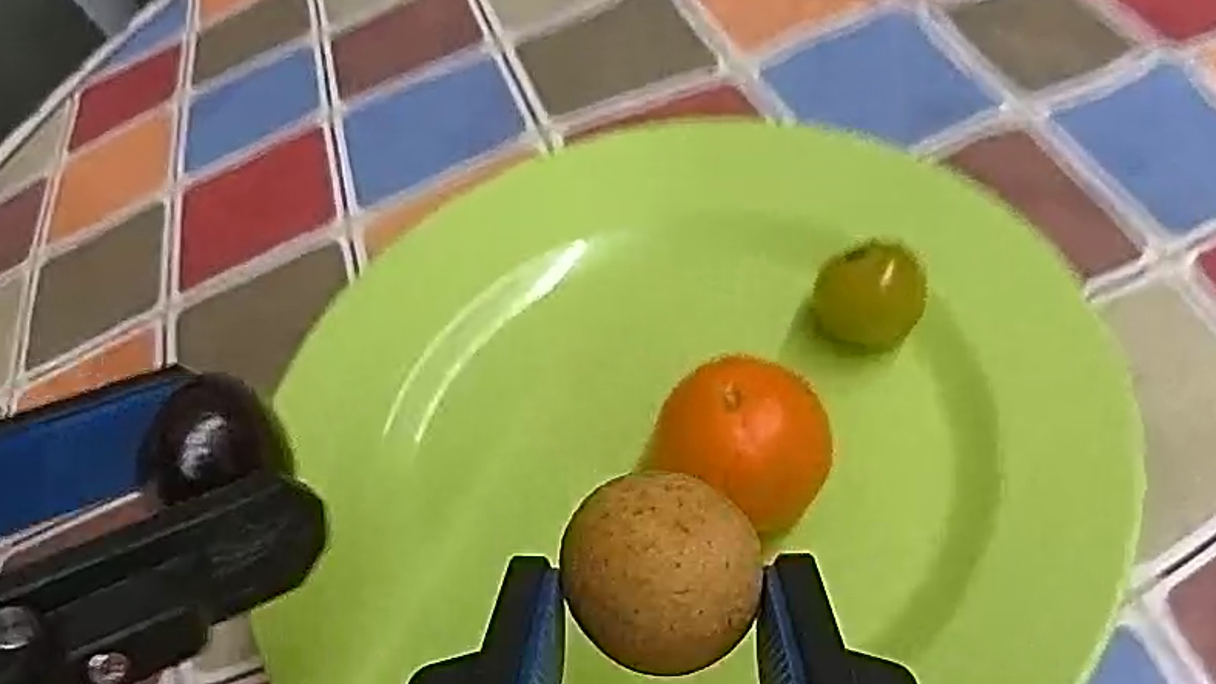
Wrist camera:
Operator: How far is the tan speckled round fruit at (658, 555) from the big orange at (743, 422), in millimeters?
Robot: 89 millimeters or so.
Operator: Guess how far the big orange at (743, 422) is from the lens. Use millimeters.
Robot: Around 201 millimeters.
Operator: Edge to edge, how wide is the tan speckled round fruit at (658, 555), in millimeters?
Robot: Somewhere near 25 millimeters.
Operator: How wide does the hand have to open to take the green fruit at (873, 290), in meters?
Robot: Somewhere near 0.028 meters.
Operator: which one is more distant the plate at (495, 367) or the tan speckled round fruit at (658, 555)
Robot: The plate, it's more distant.
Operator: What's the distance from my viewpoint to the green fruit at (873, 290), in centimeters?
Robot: Around 23.0 centimeters.
